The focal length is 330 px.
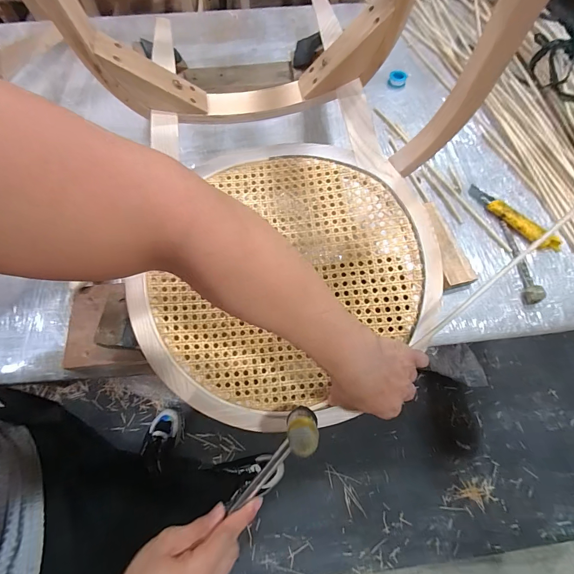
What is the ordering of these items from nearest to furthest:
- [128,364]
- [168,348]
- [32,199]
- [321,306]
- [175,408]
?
1. [32,199]
2. [321,306]
3. [168,348]
4. [128,364]
5. [175,408]

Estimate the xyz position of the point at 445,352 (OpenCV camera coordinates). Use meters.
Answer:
(0.525, 0.217, 1.104)

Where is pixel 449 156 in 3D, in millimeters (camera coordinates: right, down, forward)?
(334, -269, 666)

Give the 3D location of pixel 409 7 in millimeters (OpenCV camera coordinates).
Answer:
(172, -394, 449)

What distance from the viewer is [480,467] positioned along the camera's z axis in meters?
1.132

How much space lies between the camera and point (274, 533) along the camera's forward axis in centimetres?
105.3

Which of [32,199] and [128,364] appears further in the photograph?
[128,364]

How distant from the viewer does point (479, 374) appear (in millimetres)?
1235

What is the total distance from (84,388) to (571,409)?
5.805 feet

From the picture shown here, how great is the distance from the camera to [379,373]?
1.151 ft

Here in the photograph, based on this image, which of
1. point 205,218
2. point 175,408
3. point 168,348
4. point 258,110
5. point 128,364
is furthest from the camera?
point 175,408

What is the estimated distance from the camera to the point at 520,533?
1.057 meters

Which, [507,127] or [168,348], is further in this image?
[507,127]

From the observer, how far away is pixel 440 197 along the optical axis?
63.2cm

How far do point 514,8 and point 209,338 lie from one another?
19.77 inches

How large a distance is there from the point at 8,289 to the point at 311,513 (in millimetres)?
1052

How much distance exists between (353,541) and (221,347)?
961mm

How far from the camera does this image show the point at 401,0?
439mm

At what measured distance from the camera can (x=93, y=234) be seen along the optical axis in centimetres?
17.8

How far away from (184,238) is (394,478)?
122.2cm

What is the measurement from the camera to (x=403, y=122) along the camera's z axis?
713 mm

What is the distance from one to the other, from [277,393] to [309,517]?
83.7 centimetres

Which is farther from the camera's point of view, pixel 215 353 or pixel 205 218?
pixel 215 353
